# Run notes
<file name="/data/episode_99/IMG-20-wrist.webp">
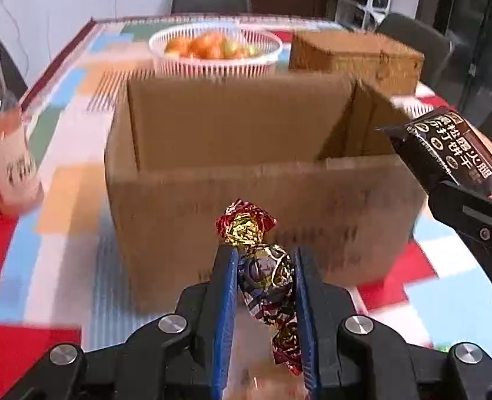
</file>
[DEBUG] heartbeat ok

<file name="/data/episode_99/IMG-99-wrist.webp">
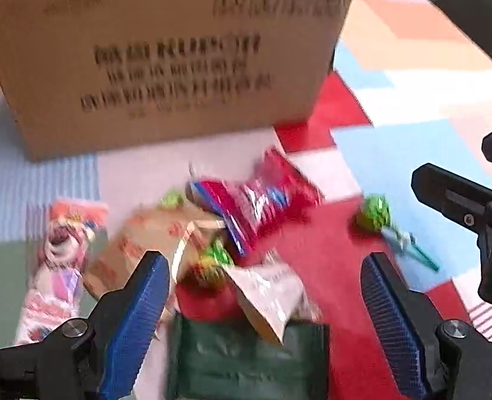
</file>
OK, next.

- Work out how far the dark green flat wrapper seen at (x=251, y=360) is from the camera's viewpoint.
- 7.4 in.
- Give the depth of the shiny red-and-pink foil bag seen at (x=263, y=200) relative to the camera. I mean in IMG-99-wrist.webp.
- 8.8 in.
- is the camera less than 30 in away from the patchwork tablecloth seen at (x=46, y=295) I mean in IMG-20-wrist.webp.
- Yes.
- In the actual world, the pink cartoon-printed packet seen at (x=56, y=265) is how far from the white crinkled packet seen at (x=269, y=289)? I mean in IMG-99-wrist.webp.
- 5.1 in.
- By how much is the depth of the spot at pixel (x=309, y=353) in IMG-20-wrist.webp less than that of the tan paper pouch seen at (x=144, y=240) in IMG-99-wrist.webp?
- 4.4 in.
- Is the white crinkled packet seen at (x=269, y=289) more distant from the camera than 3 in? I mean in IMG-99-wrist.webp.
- Yes.
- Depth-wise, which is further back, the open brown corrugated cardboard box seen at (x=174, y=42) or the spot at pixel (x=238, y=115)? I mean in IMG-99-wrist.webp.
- The spot at pixel (x=238, y=115).
